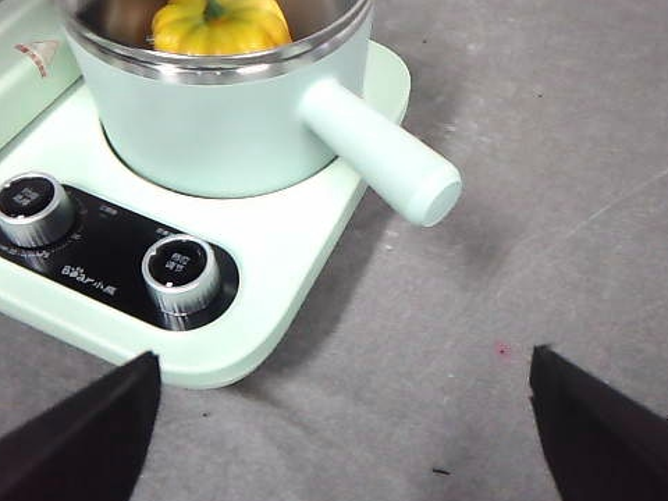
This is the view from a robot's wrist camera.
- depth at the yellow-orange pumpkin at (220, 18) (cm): 34.0
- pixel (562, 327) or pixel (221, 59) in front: pixel (221, 59)
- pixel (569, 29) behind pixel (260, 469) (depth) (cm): 20.4
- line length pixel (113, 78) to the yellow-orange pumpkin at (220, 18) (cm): 8.6
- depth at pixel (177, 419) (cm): 32.3
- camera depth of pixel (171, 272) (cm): 28.6
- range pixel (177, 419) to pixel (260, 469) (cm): 5.0
